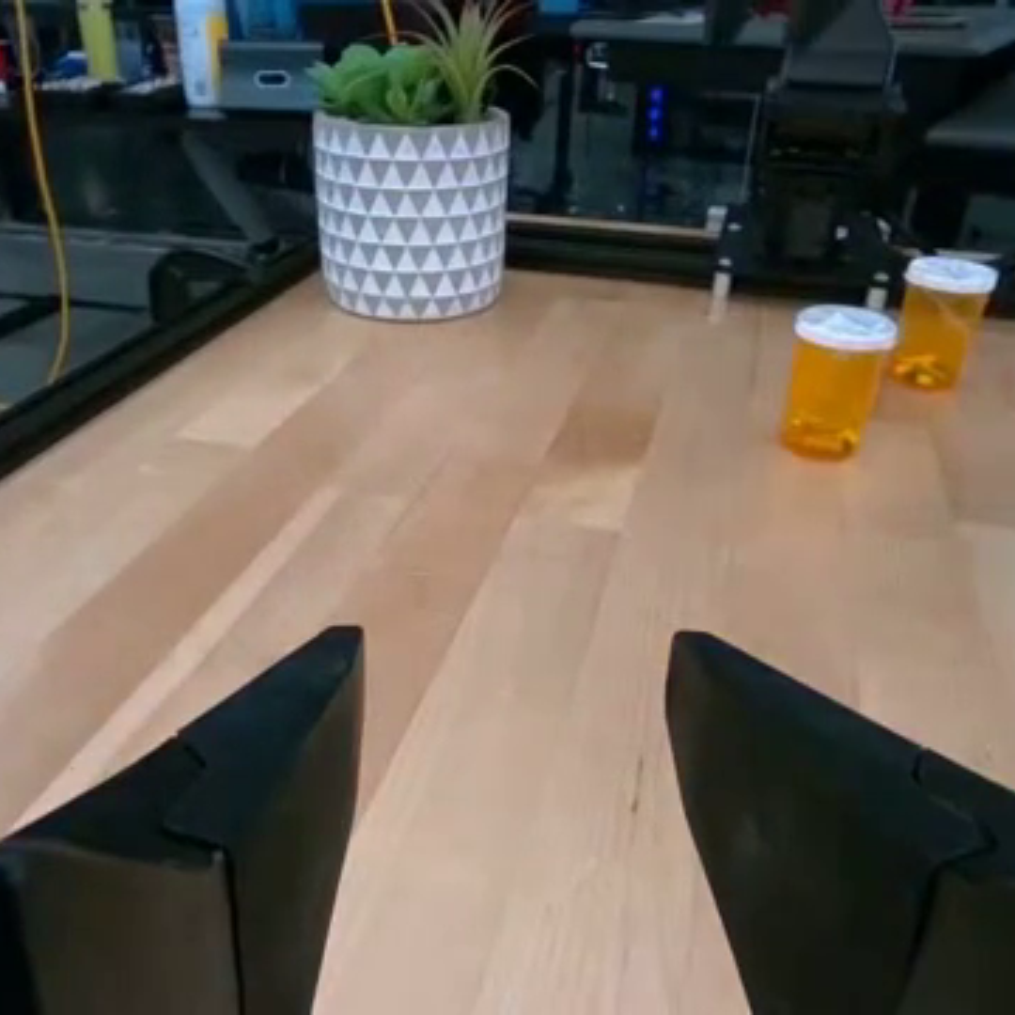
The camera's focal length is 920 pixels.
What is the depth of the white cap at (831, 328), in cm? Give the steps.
Physical span ~ 4.6 cm
Opposite edges: (796, 328), (895, 328)
Apparent span = 895 - 796 = 99 px
Distance from the camera = focal length * physical span / apparent span = 920 * 4.6 / 99 = 42.7 cm
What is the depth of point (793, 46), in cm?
59.8
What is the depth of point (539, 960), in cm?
22.9
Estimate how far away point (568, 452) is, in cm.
46.6
